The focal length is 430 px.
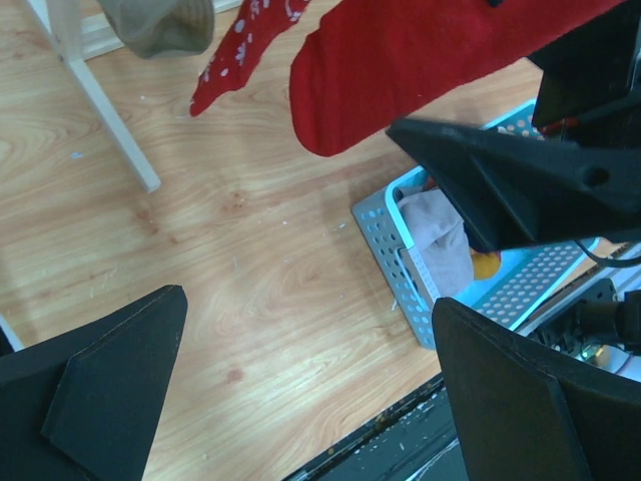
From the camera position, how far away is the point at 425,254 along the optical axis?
1.685ft

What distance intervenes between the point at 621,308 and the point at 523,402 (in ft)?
2.10

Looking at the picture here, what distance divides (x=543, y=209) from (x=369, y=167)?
344 millimetres

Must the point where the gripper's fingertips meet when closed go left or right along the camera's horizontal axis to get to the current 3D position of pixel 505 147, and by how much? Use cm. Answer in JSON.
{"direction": "right", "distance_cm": 7.5}

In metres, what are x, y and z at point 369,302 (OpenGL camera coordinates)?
(0.055, -0.070, -0.497)

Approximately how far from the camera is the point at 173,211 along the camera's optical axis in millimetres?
406

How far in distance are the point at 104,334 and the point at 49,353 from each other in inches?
0.50

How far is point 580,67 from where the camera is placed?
0.717 feet

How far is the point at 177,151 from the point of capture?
1.362ft

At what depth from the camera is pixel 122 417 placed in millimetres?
101

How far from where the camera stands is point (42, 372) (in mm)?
71

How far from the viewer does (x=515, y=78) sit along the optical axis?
0.68 m

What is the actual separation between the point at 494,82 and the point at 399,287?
1.217ft

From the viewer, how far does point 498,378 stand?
0.320 feet

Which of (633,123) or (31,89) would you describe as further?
(31,89)

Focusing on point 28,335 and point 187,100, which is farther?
point 187,100

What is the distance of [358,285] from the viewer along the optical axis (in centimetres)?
49.2

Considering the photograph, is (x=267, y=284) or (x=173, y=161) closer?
(x=173, y=161)

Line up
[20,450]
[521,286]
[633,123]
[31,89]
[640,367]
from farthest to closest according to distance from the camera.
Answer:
[640,367], [521,286], [31,89], [633,123], [20,450]

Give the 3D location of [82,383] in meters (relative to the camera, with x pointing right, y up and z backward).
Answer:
(-0.047, -0.028, -0.082)

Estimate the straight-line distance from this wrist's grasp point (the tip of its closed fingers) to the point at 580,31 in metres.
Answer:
0.19

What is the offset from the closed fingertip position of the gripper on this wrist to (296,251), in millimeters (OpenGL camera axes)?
(-20, 9, -313)

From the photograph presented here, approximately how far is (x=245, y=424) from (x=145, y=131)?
295 millimetres

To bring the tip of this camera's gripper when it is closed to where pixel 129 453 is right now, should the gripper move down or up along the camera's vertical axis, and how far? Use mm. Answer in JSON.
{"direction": "down", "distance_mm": 33}

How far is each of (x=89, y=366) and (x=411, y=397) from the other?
48.2 centimetres

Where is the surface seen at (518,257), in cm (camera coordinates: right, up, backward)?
(27.6, -2.3, -61.1)

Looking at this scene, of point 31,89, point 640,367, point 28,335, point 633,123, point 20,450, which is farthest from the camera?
point 640,367
